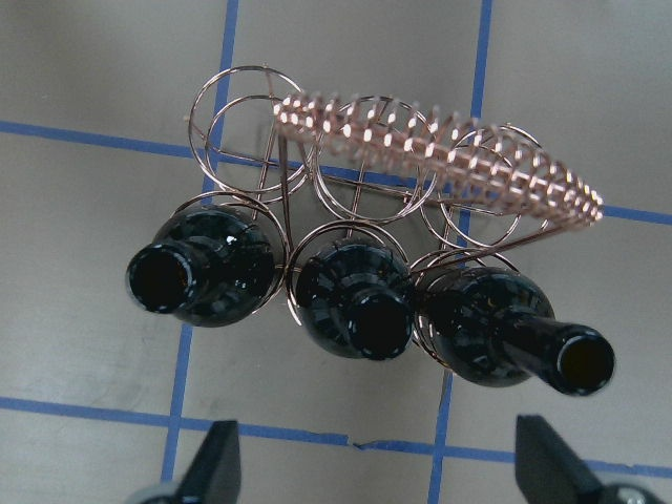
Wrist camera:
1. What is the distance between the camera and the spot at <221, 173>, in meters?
About 0.436 m
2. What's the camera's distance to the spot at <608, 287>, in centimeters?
About 45.5 cm
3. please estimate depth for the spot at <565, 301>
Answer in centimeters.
About 45.2 cm
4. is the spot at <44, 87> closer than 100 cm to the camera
Yes
